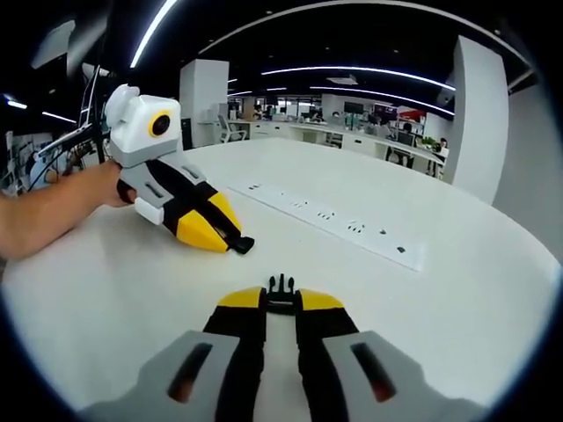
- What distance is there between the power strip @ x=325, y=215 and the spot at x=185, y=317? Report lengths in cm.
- Approximately 21.3 centimeters.
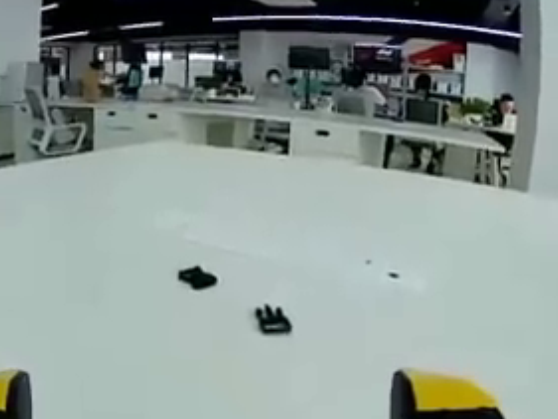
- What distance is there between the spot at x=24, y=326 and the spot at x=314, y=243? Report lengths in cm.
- Approximately 31.3 centimeters.
